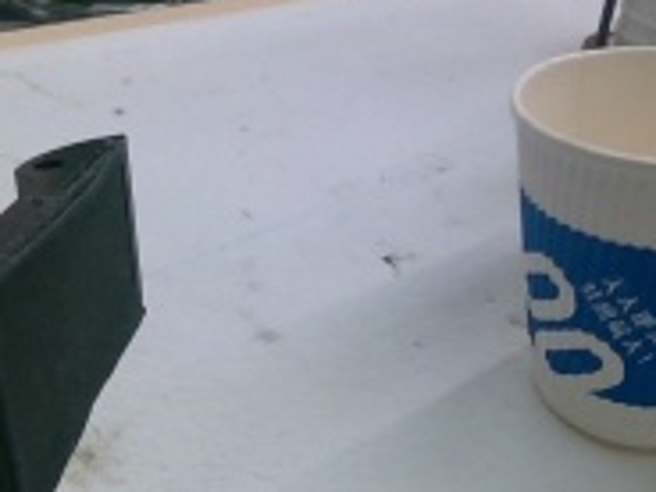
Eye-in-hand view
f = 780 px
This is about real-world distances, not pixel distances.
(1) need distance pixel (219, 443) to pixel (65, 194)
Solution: 5.4 inches
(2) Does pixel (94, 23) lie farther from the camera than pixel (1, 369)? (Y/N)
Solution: Y
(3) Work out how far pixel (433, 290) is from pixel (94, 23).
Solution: 11.3 inches
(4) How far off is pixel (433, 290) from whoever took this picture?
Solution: 10.8 inches
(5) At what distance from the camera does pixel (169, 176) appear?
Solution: 12.6 inches
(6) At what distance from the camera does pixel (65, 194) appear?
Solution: 3.4 inches
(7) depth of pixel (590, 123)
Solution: 8.5 inches
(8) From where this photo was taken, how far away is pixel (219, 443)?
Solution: 8.3 inches
